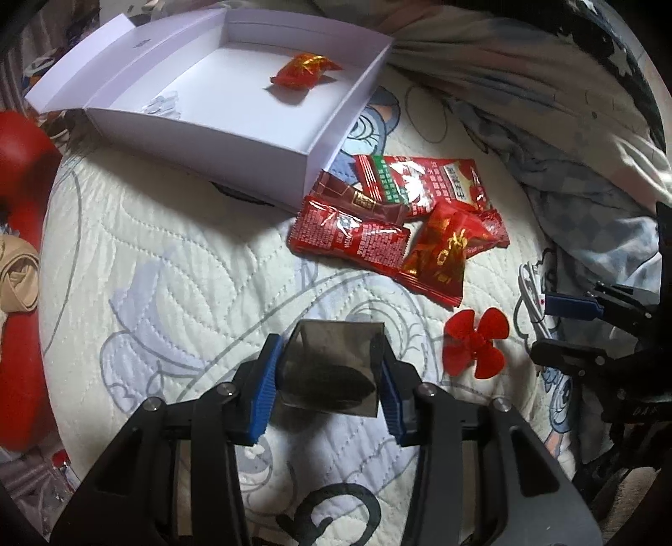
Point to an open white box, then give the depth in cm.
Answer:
(235, 135), 11.5 cm

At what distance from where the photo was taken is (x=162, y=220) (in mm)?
148

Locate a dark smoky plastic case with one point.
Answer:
(332, 366)

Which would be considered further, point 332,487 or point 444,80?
point 444,80

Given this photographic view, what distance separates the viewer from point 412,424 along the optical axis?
0.066 m

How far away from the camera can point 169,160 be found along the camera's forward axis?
0.523 ft

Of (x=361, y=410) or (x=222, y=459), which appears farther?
(x=361, y=410)

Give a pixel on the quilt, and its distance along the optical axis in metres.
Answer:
(168, 261), 0.141 metres

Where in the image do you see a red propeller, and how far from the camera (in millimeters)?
[477,347], 145 millimeters

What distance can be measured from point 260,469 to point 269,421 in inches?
1.25

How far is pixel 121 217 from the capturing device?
0.140 meters

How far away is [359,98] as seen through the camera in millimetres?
169

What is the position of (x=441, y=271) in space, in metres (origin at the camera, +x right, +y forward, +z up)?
(0.076, 0.162, -0.002)

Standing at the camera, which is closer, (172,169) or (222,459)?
(222,459)

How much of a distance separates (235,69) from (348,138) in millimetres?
165

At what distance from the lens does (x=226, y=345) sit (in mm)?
134

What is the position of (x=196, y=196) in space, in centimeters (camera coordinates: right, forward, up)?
(-9.3, 16.0, 5.1)

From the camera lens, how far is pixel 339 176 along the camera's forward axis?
18.6 cm

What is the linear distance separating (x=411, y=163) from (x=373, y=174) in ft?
0.126

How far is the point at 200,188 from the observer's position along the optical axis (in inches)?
6.42

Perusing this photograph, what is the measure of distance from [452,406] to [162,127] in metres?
0.208
